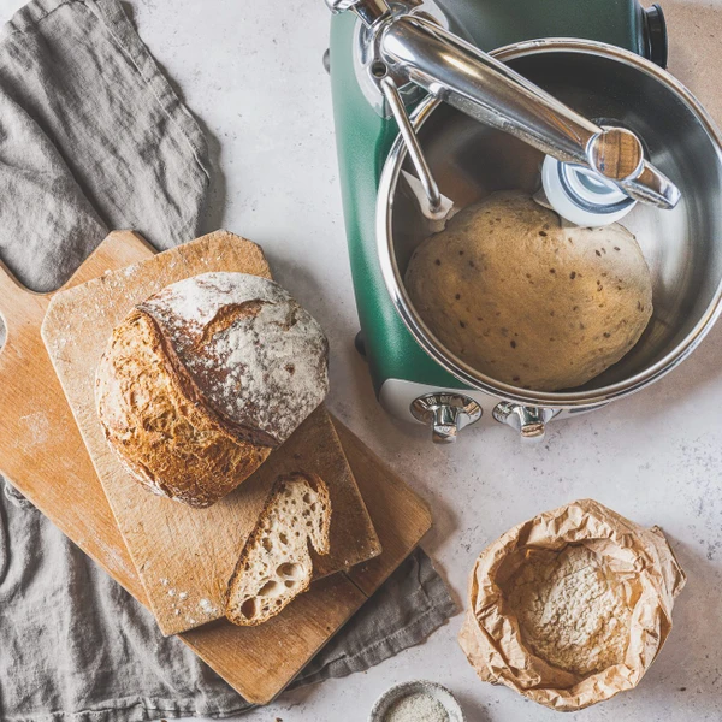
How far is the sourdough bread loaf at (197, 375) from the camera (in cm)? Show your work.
Edge pixels: (121, 462), (290, 294)
Real size ≈ 26.1 cm
Size in pixels = √((290 − 121)² + (462 − 294)²) = 238 px
Focal length ≈ 800 px
Depth = focal length × real size ÷ size in pixels = 800 × 26.1 ÷ 238 = 87.7 cm
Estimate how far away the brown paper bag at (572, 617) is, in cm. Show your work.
Edge pixels: (609, 509), (529, 699)
Real size ≈ 24.4 cm
Size in pixels = √((609 − 529)² + (699 − 509)²) = 206 px
Depth = focal length × real size ÷ size in pixels = 800 × 24.4 ÷ 206 = 94.8 cm
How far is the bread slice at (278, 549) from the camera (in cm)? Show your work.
Edge pixels: (315, 475), (238, 625)
Real size ≈ 20.3 cm
Size in pixels = √((315 − 238)² + (625 − 475)²) = 169 px
Depth = focal length × real size ÷ size in pixels = 800 × 20.3 ÷ 169 = 96.1 cm
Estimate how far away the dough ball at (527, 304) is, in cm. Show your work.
Edge pixels: (403, 284), (651, 284)
Real size ≈ 24.8 cm
Size in pixels = 651 − 403 = 248 px
Depth = focal length × real size ÷ size in pixels = 800 × 24.8 ÷ 248 = 80.0 cm
